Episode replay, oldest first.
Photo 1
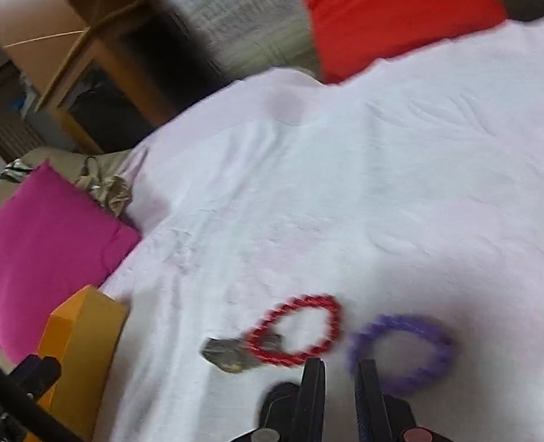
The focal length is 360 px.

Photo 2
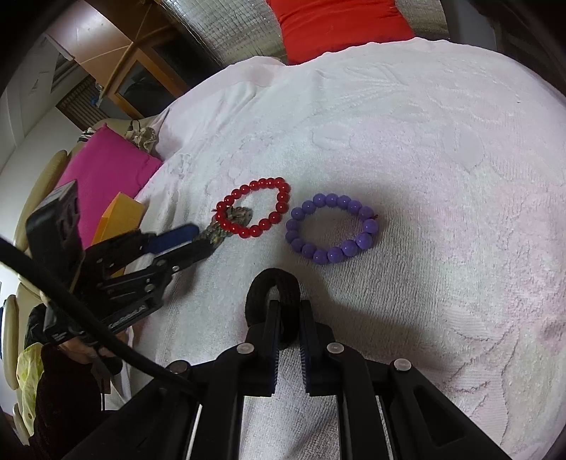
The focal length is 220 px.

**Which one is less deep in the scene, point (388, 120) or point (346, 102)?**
point (388, 120)

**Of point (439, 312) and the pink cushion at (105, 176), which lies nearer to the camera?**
point (439, 312)

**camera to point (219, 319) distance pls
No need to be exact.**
about 15 cm

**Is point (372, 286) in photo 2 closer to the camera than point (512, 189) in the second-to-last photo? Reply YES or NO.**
YES

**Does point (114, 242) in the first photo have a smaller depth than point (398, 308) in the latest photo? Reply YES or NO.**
NO

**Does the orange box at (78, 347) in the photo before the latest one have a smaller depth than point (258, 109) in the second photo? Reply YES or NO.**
NO

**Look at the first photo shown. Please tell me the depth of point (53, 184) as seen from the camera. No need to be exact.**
about 70 cm

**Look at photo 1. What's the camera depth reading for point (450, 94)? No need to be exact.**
about 35 cm

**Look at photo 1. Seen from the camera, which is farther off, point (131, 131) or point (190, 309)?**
point (131, 131)

